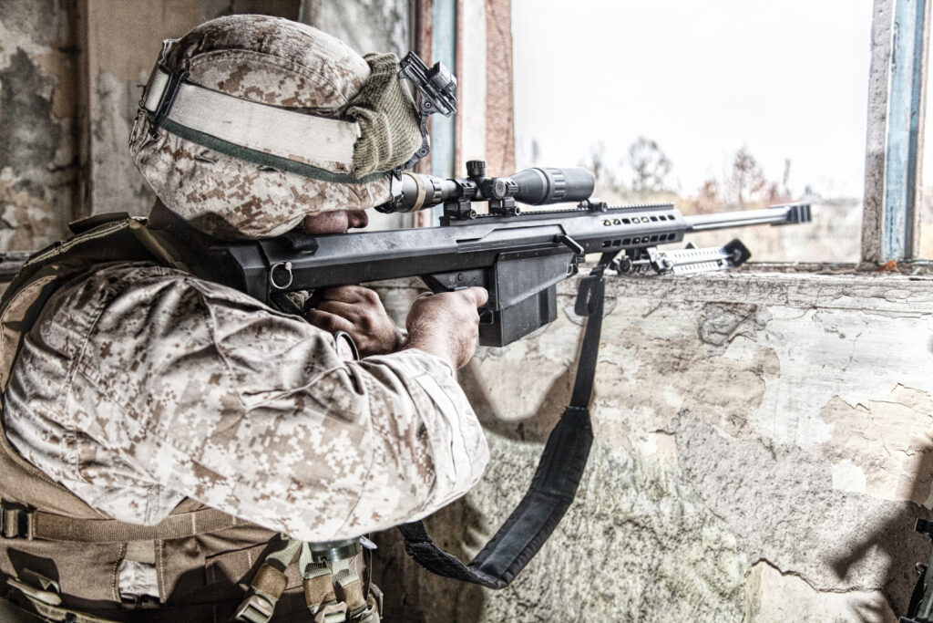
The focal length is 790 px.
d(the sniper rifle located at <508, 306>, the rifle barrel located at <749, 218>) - 0.453 metres
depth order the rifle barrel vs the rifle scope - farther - The rifle barrel
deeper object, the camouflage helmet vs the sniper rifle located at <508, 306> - The sniper rifle
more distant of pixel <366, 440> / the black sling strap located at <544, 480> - The black sling strap located at <544, 480>
